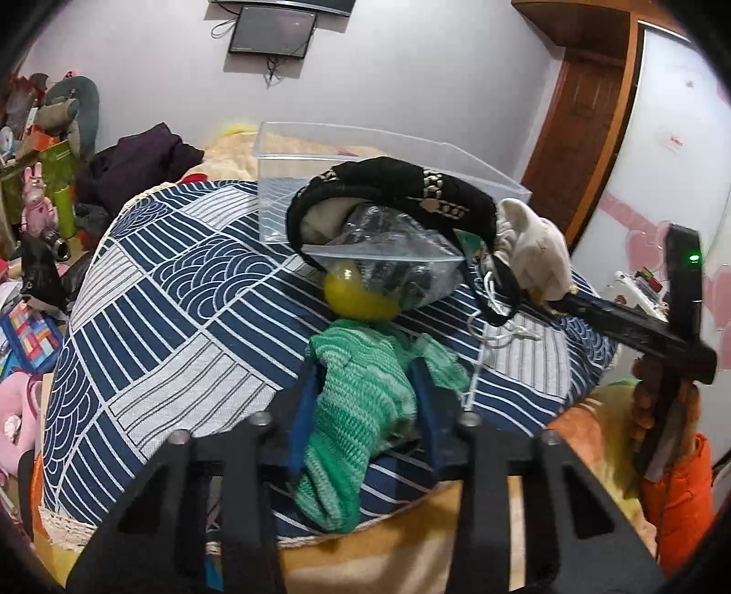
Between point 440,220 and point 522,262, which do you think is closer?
point 440,220

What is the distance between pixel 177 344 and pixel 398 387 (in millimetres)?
118

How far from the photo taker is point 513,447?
0.067 m

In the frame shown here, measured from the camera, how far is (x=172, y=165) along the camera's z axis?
49.7 cm

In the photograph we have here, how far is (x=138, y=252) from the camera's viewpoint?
0.557 ft

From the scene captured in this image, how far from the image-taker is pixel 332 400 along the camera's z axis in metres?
0.095

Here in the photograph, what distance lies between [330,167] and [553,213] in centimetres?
223.4

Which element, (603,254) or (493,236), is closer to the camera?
(493,236)

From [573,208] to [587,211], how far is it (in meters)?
0.749

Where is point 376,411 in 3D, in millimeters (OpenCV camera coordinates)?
(4, 41, 93)

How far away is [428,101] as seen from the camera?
143.3cm

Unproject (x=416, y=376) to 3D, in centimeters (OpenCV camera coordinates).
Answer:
(2.0, 3.2, 10.5)

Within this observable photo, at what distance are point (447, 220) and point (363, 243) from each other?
4.3 cm

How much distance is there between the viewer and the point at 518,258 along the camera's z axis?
0.191m

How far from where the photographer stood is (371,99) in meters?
1.336

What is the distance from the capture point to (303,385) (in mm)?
95

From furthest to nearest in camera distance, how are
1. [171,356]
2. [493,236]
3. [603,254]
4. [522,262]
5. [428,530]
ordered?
[603,254] > [522,262] > [493,236] > [171,356] > [428,530]

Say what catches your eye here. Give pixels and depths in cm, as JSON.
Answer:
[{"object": "green glove", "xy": [361, 407], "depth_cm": 9.3}]
